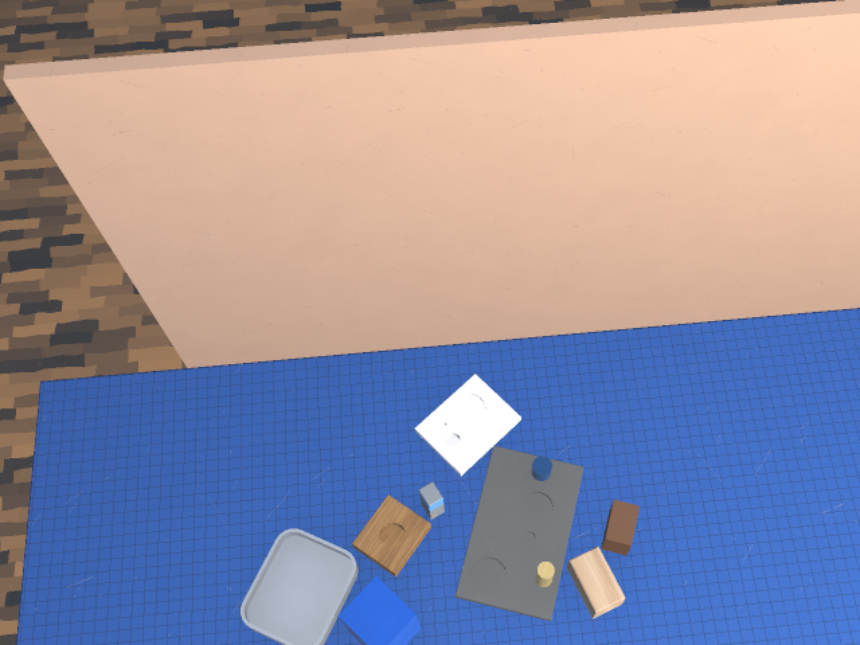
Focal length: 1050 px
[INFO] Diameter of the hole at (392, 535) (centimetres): 3 cm
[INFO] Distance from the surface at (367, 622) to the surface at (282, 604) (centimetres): 12 cm
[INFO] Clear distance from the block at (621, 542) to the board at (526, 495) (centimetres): 3 cm
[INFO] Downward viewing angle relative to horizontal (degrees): 64 deg
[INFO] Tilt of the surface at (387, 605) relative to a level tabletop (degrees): 0 deg
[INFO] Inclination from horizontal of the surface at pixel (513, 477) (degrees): 0 deg
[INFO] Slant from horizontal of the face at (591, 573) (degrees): 0 deg
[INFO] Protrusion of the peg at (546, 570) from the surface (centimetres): 4 cm
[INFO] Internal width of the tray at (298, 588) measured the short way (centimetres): 8 cm
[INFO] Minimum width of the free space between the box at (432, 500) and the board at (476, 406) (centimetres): 3 cm
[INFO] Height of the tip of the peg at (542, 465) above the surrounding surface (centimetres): 2 cm
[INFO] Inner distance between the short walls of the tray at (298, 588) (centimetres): 10 cm
